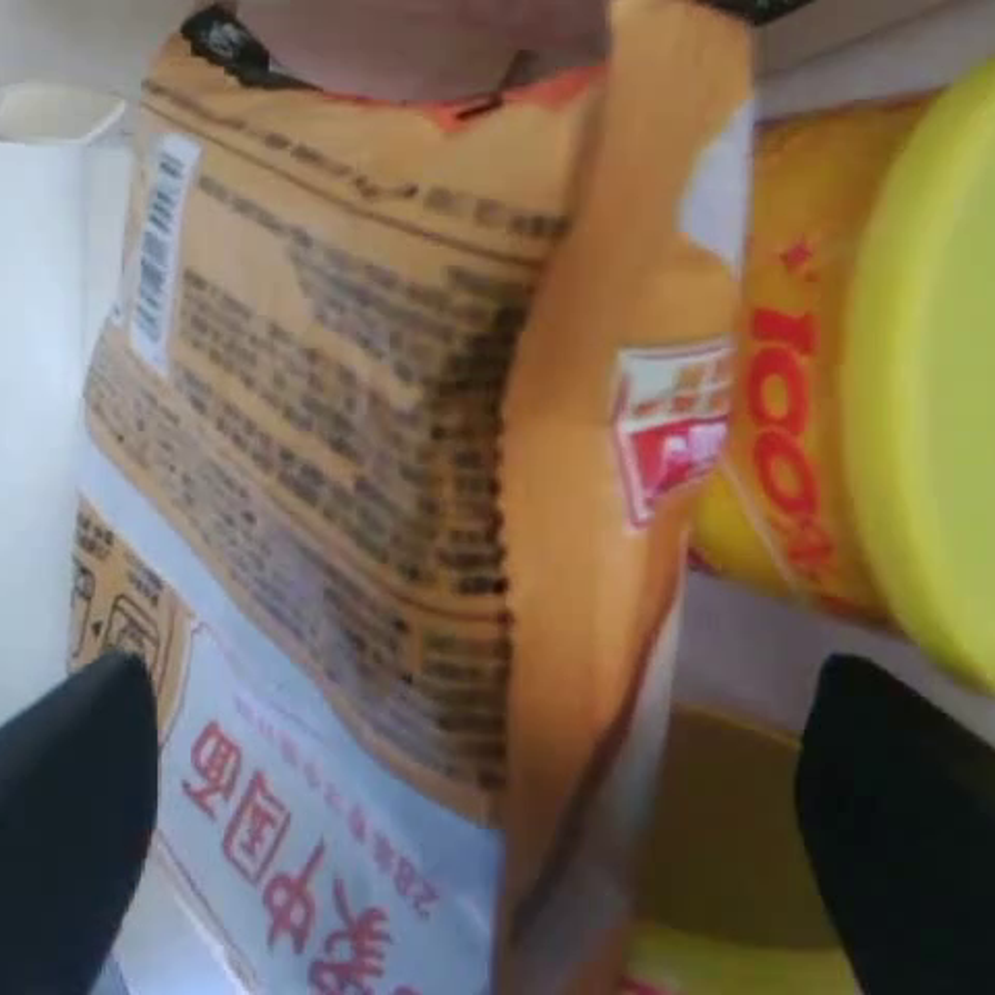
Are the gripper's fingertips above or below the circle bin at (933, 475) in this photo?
In the photo, the gripper's fingertips are below the circle bin at (933, 475).
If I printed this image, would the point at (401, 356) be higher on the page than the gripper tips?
Yes.
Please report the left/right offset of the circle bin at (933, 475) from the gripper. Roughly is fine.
About 4 centimeters to the right.
